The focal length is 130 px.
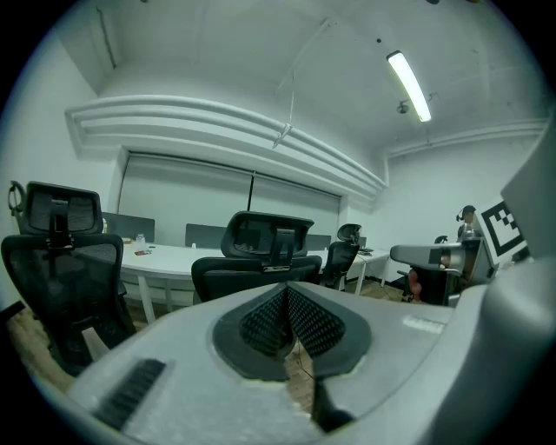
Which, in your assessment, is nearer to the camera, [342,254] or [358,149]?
[342,254]

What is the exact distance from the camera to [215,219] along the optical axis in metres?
1.52

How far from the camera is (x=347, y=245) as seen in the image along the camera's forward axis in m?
1.17

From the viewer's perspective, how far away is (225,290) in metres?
0.39

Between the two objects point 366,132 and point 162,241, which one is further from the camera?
point 366,132

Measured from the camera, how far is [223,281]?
1.243 feet

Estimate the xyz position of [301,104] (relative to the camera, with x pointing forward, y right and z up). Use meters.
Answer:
(1.647, 0.347, 1.840)

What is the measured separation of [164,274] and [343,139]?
3036 mm

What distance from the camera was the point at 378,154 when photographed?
7.902ft

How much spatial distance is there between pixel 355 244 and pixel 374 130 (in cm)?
238.6

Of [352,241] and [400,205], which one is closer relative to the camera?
[352,241]

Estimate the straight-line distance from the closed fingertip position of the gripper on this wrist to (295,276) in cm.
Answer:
43.4

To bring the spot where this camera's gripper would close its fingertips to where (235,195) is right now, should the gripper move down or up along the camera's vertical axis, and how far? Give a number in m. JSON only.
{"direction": "up", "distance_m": 0.379}

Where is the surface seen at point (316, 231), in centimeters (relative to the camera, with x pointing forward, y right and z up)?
(219.2, 63.0, -17.5)

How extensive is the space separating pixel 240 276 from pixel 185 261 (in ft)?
2.43

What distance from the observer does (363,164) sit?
232.6 cm

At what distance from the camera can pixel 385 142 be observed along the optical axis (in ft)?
6.88

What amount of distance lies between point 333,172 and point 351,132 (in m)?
1.14

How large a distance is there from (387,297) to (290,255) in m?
2.67

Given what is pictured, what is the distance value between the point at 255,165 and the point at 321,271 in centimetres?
142.0

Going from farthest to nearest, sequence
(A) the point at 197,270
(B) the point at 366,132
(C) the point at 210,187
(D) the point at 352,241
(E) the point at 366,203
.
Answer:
(E) the point at 366,203 > (B) the point at 366,132 > (C) the point at 210,187 > (D) the point at 352,241 > (A) the point at 197,270

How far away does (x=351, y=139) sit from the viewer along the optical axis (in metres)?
2.18

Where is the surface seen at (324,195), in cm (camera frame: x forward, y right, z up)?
(223.5, 79.2, 46.7)

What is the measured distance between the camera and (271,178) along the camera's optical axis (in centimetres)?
177.7

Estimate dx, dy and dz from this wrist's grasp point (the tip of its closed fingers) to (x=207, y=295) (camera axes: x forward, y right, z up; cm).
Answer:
(27.1, -25.7, -19.9)

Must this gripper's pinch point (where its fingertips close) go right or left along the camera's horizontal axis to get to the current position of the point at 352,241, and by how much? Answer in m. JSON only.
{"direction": "right", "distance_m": 0.686}

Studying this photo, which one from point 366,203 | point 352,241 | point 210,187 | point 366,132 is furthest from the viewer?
point 366,203
